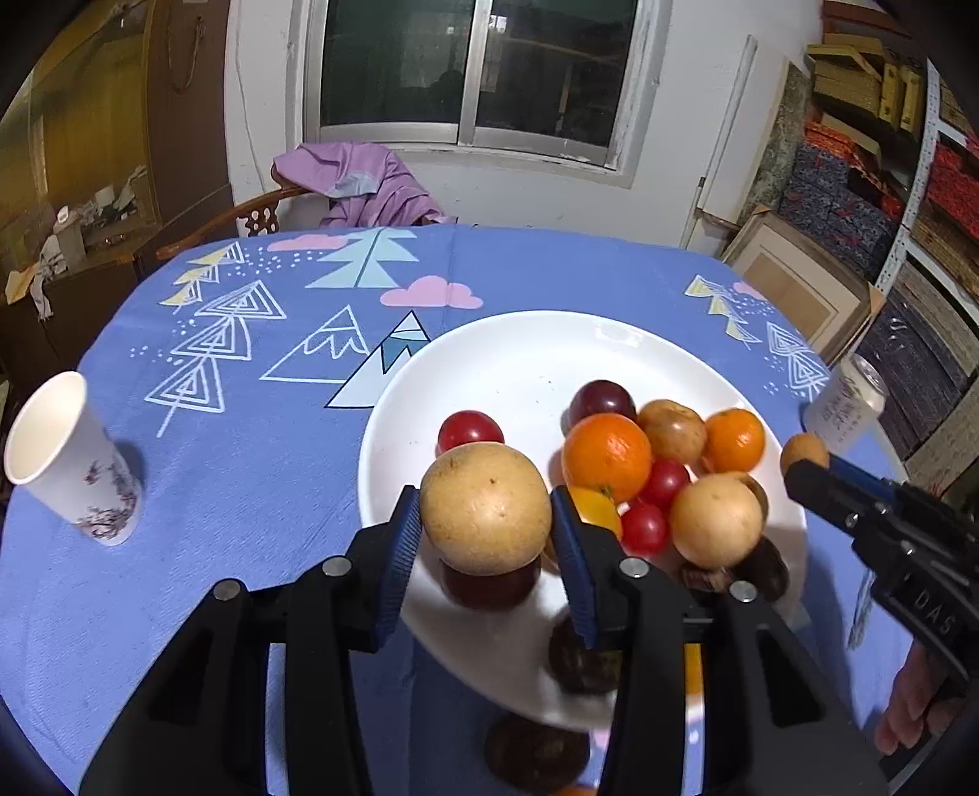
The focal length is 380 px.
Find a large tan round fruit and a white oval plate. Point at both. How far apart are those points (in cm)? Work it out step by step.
Large tan round fruit: at (484, 496), depth ≈ 10.3 cm
White oval plate: at (518, 368), depth ≈ 24.4 cm
Difference across the image ≈ 5.4 cm
Depth difference = 24.4 - 10.3 = 14.1 cm
Straight-line distance = sqrt(difference across the image^2 + depth difference^2) = sqrt(5.4^2 + 14.1^2) = 15.1 cm
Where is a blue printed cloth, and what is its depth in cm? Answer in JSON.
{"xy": [243, 368], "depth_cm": 23.5}
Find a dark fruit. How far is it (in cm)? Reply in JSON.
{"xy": [599, 396], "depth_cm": 19.6}
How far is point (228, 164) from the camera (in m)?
0.836
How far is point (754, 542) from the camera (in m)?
0.128
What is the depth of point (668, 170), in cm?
103.4
